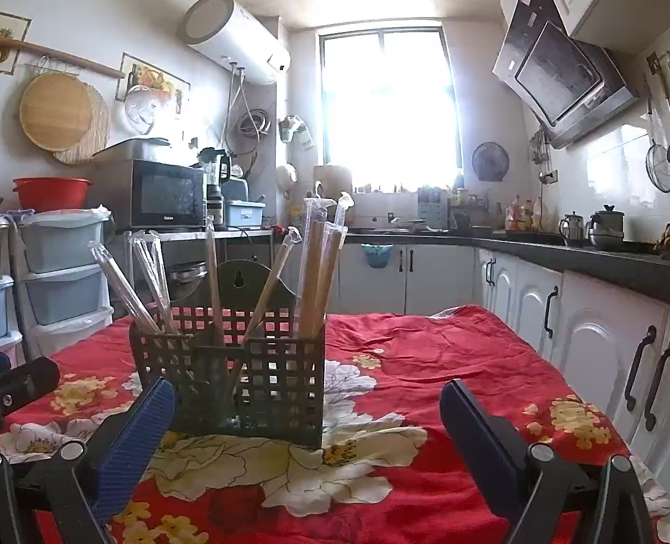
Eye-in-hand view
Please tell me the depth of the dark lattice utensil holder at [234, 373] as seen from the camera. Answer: 25.5 centimetres.
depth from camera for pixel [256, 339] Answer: 25.1 centimetres.
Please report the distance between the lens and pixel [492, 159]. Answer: 215.9 centimetres.
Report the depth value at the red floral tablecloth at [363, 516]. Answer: 17.8 centimetres.
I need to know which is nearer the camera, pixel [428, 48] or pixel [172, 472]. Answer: Pixel [172, 472].
